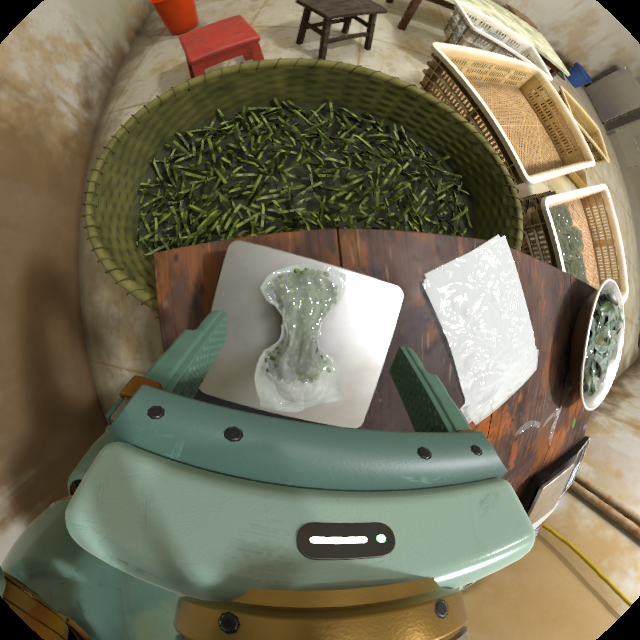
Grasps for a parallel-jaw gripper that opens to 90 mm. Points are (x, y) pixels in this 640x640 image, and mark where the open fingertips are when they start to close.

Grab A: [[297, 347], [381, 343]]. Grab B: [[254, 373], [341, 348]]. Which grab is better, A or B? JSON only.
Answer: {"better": "B", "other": "finger_hits_object"}

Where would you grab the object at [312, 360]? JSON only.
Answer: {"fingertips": [[257, 345], [345, 298]]}

